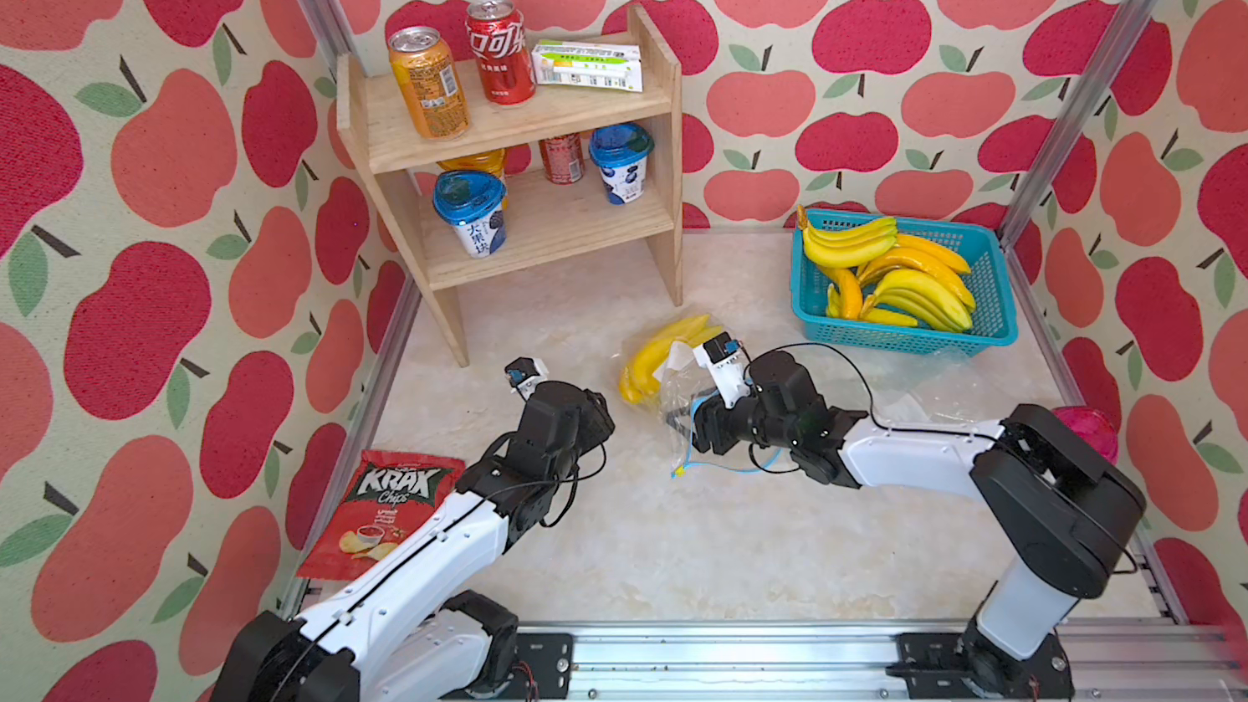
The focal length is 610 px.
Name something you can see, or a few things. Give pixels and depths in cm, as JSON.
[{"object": "orange drink can", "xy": [421, 59], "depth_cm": 65.4}, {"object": "yellow container on shelf", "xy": [491, 161], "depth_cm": 89.3}, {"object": "wooden two-tier shelf", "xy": [547, 224], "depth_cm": 95.5}, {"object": "white green box", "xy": [614, 66], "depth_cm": 77.5}, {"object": "red cola can", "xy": [497, 30], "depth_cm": 70.2}, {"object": "small red can", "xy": [564, 156], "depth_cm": 95.4}]
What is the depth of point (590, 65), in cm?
77.8
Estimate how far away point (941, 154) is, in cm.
113.8
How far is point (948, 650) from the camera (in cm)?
76.0
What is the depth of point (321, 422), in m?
0.932
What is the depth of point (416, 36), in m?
0.666
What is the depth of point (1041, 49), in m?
0.980
